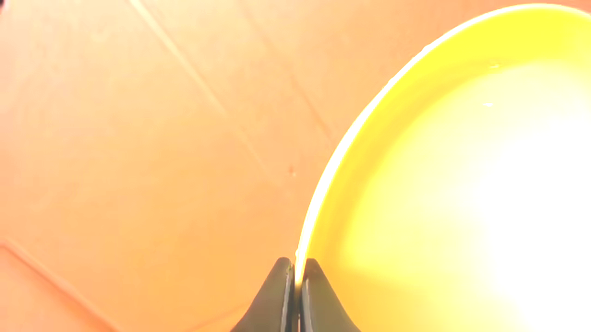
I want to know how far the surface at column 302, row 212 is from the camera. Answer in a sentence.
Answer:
The distance between the camera and the surface at column 302, row 212 comes out to 613 millimeters.
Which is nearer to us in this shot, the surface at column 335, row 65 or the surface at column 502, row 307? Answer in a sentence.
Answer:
Of the surface at column 335, row 65 and the surface at column 502, row 307, the camera is closer to the surface at column 502, row 307.
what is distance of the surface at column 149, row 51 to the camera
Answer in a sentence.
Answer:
The distance between the camera and the surface at column 149, row 51 comes out to 493 millimeters.
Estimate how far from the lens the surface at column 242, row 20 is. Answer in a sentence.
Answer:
Along the camera's viewing axis, the surface at column 242, row 20 is 465 millimeters out.
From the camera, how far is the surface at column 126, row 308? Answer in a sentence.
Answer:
The estimated depth of the surface at column 126, row 308 from the camera is 780 millimeters.
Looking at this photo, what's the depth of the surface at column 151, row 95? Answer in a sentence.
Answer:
The distance between the lens and the surface at column 151, row 95 is 526 millimeters.
